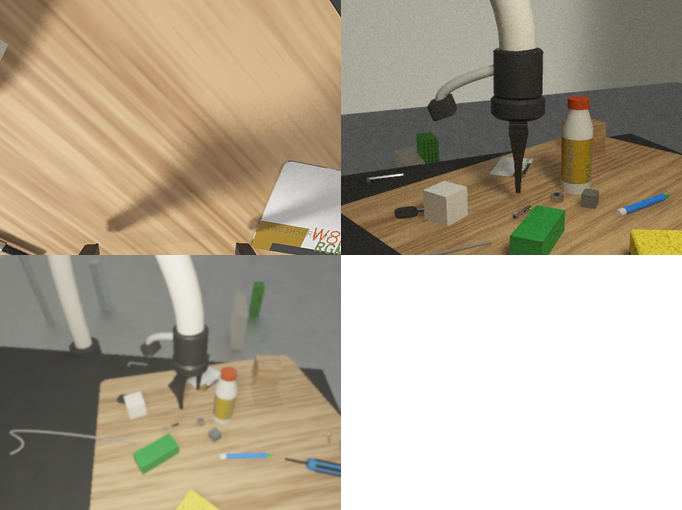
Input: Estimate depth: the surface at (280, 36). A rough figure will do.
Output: Approximately 10 cm.
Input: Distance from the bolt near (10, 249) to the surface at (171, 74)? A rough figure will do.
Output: My estimate is 12 cm.
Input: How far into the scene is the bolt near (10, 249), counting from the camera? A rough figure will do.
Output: Looks like 13 cm.
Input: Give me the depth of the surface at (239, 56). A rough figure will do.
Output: The surface at (239, 56) sits about 10 cm away.
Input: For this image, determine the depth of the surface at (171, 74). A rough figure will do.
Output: Roughly 10 cm.
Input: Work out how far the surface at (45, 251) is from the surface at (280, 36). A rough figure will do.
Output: Straight line: 16 cm.
